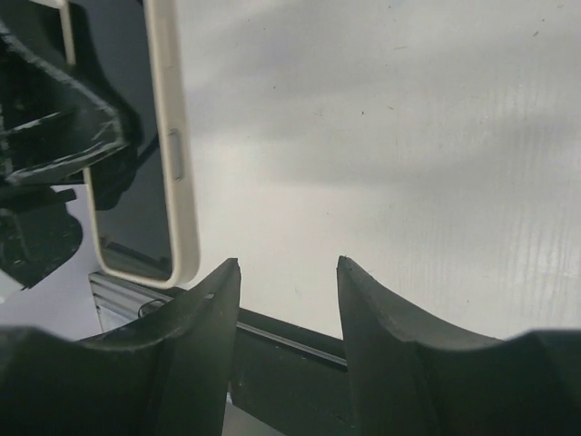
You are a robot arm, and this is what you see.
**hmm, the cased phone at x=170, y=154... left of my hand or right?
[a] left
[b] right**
a

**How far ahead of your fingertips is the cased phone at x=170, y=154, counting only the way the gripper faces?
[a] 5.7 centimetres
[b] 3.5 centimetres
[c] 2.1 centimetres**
c

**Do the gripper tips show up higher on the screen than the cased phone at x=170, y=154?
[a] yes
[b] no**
b

